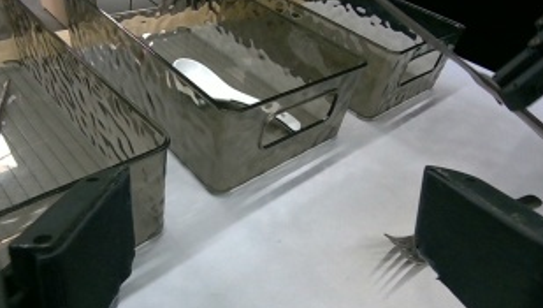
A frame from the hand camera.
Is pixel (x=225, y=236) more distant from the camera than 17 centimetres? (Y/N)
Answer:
Y
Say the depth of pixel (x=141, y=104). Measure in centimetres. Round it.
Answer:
Somewhere near 31 centimetres.
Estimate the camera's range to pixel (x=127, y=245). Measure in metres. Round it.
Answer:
Around 0.09 metres.
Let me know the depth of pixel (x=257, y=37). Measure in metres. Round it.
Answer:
I'd estimate 0.40 metres.
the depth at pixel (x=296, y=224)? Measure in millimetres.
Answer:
275 millimetres, roughly.
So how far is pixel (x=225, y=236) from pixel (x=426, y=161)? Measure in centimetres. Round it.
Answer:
Best guess: 21 centimetres.
